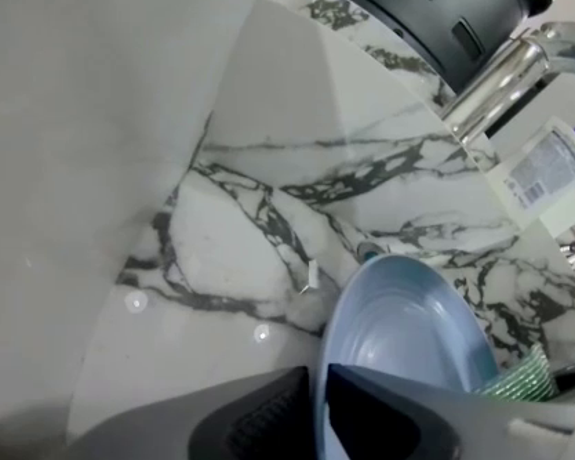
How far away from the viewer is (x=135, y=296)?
0.292 feet

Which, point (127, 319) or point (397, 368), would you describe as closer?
point (127, 319)

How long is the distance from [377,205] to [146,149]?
0.623 feet

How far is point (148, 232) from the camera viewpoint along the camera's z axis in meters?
0.11

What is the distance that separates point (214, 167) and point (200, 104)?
58 millimetres

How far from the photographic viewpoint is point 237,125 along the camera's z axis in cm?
15.8

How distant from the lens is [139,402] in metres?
0.06

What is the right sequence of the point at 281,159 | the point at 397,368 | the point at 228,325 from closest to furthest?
1. the point at 228,325
2. the point at 397,368
3. the point at 281,159

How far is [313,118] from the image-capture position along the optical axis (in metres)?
0.15

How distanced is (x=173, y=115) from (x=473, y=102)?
23.9cm

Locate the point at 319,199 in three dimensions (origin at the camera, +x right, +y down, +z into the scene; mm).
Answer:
(30, -30, 202)

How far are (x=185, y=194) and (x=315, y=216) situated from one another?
11.3cm

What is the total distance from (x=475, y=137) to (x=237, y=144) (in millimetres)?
225

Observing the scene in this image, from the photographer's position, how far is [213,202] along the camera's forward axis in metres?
0.15

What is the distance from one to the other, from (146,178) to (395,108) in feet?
0.55

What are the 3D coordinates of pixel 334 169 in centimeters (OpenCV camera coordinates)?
(4.0, -5.4, 17.7)

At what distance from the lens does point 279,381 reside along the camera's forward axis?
0.07 meters

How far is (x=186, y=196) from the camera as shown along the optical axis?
0.14 m

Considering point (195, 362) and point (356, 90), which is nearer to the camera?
point (195, 362)

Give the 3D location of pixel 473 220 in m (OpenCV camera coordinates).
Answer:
(0.213, -0.020, 0.188)

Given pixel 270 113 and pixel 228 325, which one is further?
pixel 270 113

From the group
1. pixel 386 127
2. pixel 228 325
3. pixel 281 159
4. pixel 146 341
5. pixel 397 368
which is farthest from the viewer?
pixel 281 159

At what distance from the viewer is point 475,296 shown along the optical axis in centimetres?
22.8
